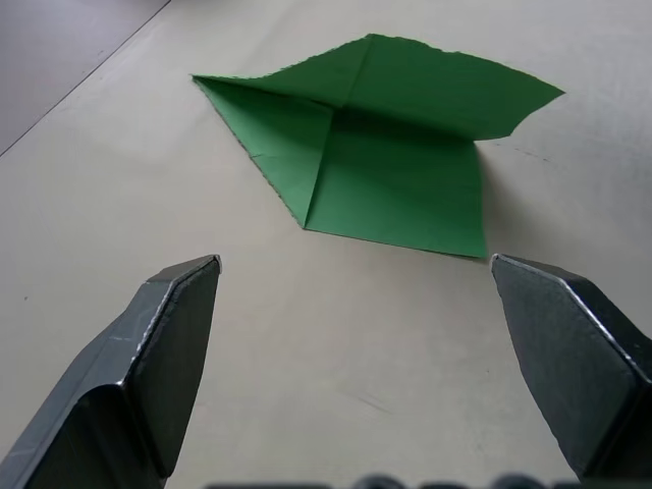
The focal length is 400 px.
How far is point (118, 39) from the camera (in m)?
0.211
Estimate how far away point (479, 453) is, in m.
0.141
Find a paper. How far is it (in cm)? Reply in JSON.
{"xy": [361, 132], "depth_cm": 20.5}
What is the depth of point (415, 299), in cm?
16.5
